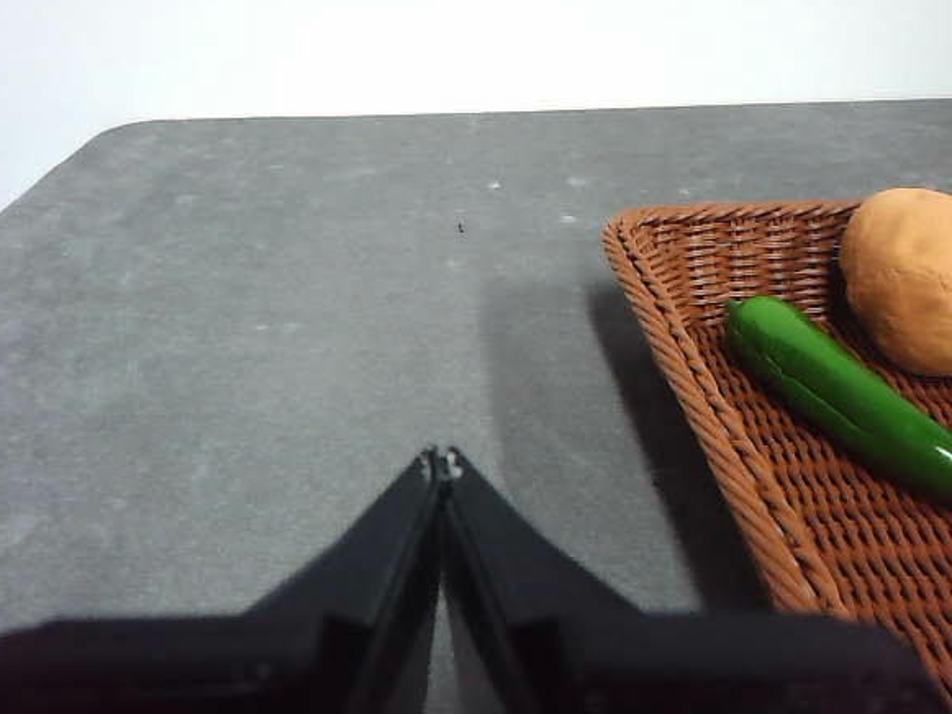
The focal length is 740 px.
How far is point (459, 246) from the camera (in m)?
0.492
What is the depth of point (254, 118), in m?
0.756
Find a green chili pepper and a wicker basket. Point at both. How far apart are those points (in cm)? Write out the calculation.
Green chili pepper: at (779, 344), depth ~ 31.7 cm
Wicker basket: at (844, 542), depth ~ 25.9 cm
Gap across the image ~ 6.7 cm
Depth gap = 31.7 - 25.9 = 5.8 cm
Total distance = sqrt(gap across the image**2 + depth gap**2) = sqrt(6.7**2 + 5.8**2) = 8.9 cm
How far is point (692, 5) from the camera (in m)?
0.703
